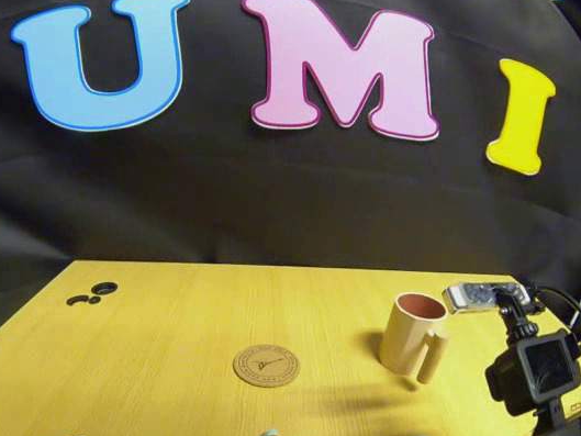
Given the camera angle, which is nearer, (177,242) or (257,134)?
(257,134)

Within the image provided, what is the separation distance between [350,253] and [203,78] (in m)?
0.476

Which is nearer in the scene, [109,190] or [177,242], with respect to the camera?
[109,190]

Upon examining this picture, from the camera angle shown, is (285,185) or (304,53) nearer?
(304,53)

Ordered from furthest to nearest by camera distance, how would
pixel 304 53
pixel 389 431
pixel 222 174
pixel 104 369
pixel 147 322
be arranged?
pixel 222 174
pixel 304 53
pixel 147 322
pixel 104 369
pixel 389 431

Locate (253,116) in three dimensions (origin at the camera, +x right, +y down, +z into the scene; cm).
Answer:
(-5.4, -20.4, 60.3)

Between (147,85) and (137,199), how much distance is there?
25.5cm

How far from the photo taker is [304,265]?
0.755m

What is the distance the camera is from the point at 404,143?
0.665 meters

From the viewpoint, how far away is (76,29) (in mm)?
471

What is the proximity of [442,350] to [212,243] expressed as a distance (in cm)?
49.7

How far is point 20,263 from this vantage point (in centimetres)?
59.1

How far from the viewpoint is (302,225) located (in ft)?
2.331

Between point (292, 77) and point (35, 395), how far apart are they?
2.229 feet

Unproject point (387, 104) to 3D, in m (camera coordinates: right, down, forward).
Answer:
(0.196, -0.246, 0.629)

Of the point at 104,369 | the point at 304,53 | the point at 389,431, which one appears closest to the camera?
the point at 389,431

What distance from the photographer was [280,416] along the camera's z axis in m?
0.332

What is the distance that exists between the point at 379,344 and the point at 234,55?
57.3 cm

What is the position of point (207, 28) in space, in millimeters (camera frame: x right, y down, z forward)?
(-106, -384, 526)

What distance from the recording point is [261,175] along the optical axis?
0.653 meters

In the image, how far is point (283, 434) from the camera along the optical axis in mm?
306

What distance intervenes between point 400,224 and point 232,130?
39.6 centimetres

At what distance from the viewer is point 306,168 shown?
66.1 cm
